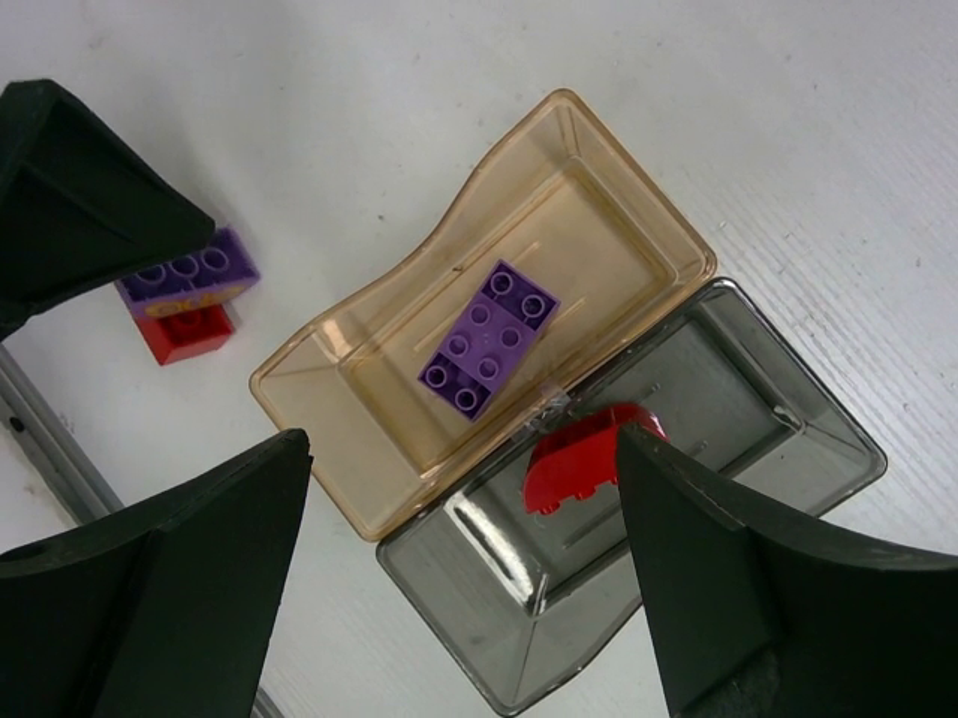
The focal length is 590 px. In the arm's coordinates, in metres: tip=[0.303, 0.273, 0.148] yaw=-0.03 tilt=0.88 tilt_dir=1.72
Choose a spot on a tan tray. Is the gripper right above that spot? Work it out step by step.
Tan tray: pixel (557, 202)
Where the gripper would land: (512, 409)
Gap right in the picture ~ 0.015 m
Gap up in the picture ~ 0.087 m
Picture right, in the arm's axes = (cos(yaw), sin(yaw)) = (cos(-0.03), sin(-0.03)) = (1.000, -0.030)
Picture up, in the arm's axes = (-sin(yaw), cos(yaw)) = (0.030, 1.000)
Move = gap right * picture right + gap up * picture up = 0.015 * (1.000, -0.030) + 0.087 * (0.030, 1.000) = (0.018, 0.087) m
New position = tip + move = (0.303, 0.273) + (0.018, 0.087) = (0.321, 0.360) m
Distance to move = sqrt(0.018**2 + 0.087**2) = 0.089 m
Lined up (within 0.02 m)? 0.089 >= 0.02, so no
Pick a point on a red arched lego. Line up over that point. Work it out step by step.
Red arched lego: pixel (574, 459)
Where the gripper would land: (512, 409)
Gap right in the picture ~ 0.023 m
Gap up in the picture ~ -0.020 m
Picture right, in the arm's axes = (cos(yaw), sin(yaw)) = (cos(-0.03), sin(-0.03)) = (1.000, -0.030)
Picture up, in the arm's axes = (-sin(yaw), cos(yaw)) = (0.030, 1.000)
Move = gap right * picture right + gap up * picture up = 0.023 * (1.000, -0.030) + (-0.020) * (0.030, 1.000) = (0.022, -0.021) m
New position = tip + move = (0.303, 0.273) + (0.022, -0.021) = (0.325, 0.252) m
Distance to move = sqrt(0.022**2 + (-0.021)**2) = 0.030 m
Already lined up (within 0.02 m)? 0.030 >= 0.02, so no
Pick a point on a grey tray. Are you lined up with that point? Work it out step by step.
Grey tray: pixel (524, 594)
Where the gripper would land: (512, 409)
Gap right in the picture ~ -0.002 m
Gap up in the picture ~ -0.090 m
Picture right, in the arm's axes = (cos(yaw), sin(yaw)) = (cos(-0.03), sin(-0.03)) = (1.000, -0.030)
Picture up, in the arm's axes = (-sin(yaw), cos(yaw)) = (0.030, 1.000)
Move = gap right * picture right + gap up * picture up = -0.002 * (1.000, -0.030) + (-0.090) * (0.030, 1.000) = (-0.005, -0.090) m
New position = tip + move = (0.303, 0.273) + (-0.005, -0.090) = (0.298, 0.183) m
Distance to move = sqrt((-0.005)**2 + (-0.090)**2) = 0.090 m
Lined up (within 0.02 m)? 0.090 >= 0.02, so no
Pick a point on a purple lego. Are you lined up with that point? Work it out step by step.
Purple lego: pixel (490, 337)
Where the gripper would land: (512, 409)
Gap right in the picture ~ -0.012 m
Gap up in the picture ~ 0.029 m
Picture right, in the arm's axes = (cos(yaw), sin(yaw)) = (cos(-0.03), sin(-0.03)) = (1.000, -0.030)
Picture up, in the arm's axes = (-sin(yaw), cos(yaw)) = (0.030, 1.000)
Move = gap right * picture right + gap up * picture up = -0.012 * (1.000, -0.030) + 0.029 * (0.030, 1.000) = (-0.011, 0.029) m
New position = tip + move = (0.303, 0.273) + (-0.011, 0.029) = (0.292, 0.302) m
Distance to move = sqrt((-0.011)**2 + 0.029**2) = 0.031 m
Lined up (within 0.02 m)? 0.031 >= 0.02, so no
